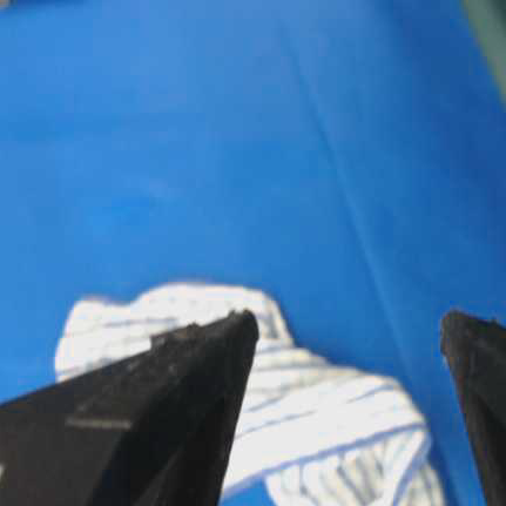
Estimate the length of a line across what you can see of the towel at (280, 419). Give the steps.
Actual span: about 10.4 cm
Endpoints: (227, 497), (323, 358)
Span in pixels = sqrt((323 - 227)^2 + (497 - 358)^2) = 169 px
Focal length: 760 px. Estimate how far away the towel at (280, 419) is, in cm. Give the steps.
Depth = focal length * actual span / span in pixels = 760 * 10.4 / 169 = 46.8 cm
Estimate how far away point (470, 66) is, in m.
0.629
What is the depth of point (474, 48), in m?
0.637
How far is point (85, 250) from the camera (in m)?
0.518
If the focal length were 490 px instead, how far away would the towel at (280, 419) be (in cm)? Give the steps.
Depth = focal length * actual span / span in pixels = 490 * 10.4 / 169 = 30.2 cm
